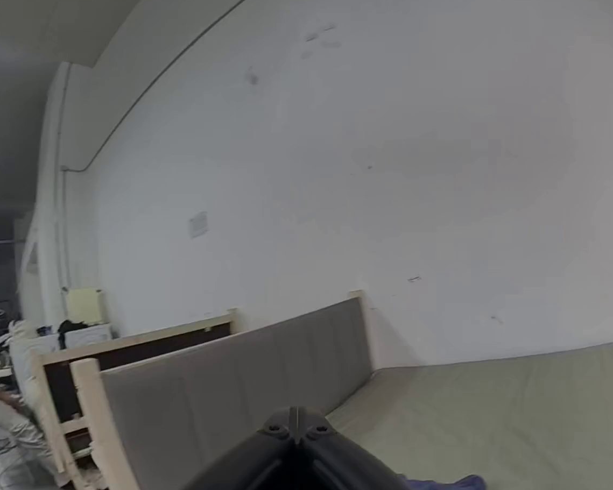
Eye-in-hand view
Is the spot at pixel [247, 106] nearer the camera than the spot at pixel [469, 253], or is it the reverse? spot at pixel [469, 253]
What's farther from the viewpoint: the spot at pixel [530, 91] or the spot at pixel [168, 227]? spot at pixel [168, 227]
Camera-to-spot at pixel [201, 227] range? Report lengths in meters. 2.07
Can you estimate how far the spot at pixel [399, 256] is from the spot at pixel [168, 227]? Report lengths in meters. 1.82
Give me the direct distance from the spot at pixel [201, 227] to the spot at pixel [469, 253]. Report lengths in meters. 1.69
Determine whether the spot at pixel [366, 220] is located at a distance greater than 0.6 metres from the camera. Yes
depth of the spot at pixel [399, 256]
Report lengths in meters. 1.33
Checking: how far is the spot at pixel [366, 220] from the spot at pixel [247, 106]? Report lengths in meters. 1.10
